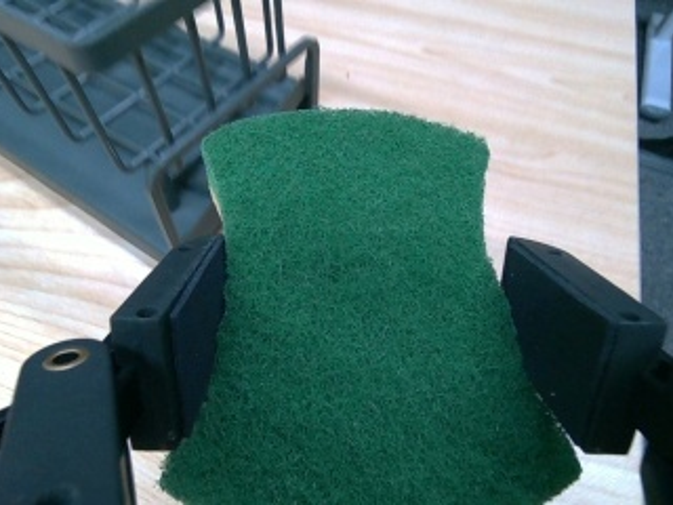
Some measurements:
The straight-line distance between the green scouring sponge located at [356, 304] and the basket located at [102, 95] is 176 mm.
The depth of the green scouring sponge located at [356, 304] is 85 mm.
The z-distance from the camera to the basket located at [102, 95] is 200 mm.
The distance from the camera to the spot at pixel [215, 384] is 82 mm.
In this photo, of the spot at pixel [15, 316] and the spot at pixel [179, 270], the one closer to the camera is the spot at pixel [179, 270].
